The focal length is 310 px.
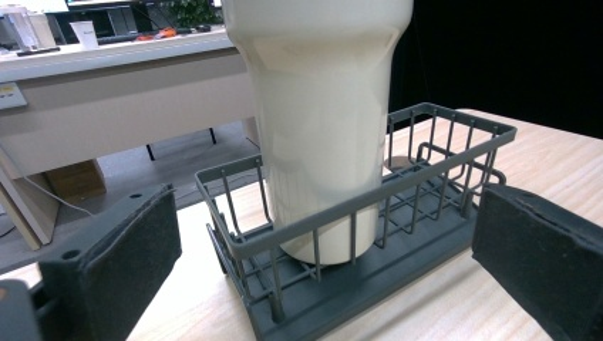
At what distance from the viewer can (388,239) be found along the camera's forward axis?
25.9 centimetres

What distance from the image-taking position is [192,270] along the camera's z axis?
0.279 meters

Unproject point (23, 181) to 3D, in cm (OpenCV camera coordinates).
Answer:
(-115.5, 4.3, 127.3)

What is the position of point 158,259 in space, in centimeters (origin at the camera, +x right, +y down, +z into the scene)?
(-3.7, 2.3, 7.9)

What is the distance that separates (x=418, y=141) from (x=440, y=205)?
0.824 feet

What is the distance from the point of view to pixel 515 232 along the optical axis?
7.5cm

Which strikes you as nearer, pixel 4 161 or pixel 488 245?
pixel 488 245

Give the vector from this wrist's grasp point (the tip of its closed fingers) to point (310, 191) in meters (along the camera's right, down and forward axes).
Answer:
(-0.004, 0.004, 0.064)

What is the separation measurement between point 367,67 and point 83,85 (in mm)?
1379

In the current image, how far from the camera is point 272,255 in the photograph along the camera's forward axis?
0.167 meters

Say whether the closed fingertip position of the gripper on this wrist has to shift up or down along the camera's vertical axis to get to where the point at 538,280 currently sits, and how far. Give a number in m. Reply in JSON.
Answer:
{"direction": "down", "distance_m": 0.017}

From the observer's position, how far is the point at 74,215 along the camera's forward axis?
4.963 feet

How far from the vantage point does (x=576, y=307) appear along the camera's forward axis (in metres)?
0.061

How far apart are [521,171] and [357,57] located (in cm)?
34.2

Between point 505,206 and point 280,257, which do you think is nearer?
point 505,206

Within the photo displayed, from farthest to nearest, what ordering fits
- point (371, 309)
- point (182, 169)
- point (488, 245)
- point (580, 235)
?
point (182, 169) → point (371, 309) → point (488, 245) → point (580, 235)

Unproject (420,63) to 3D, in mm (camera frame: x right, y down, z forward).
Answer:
(503, -456, 1301)

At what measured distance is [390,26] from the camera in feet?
0.447

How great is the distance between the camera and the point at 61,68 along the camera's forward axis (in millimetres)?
1106

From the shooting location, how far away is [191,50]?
1295 mm

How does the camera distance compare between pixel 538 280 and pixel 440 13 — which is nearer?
pixel 538 280

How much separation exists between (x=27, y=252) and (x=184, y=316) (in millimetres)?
1528

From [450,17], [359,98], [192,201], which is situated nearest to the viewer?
[359,98]

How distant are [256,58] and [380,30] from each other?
58 millimetres

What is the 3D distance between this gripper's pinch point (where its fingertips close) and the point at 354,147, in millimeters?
62

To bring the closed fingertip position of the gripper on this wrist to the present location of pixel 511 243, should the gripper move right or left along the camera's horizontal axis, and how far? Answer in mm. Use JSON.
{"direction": "right", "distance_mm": 43}

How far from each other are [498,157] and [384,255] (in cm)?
26.9
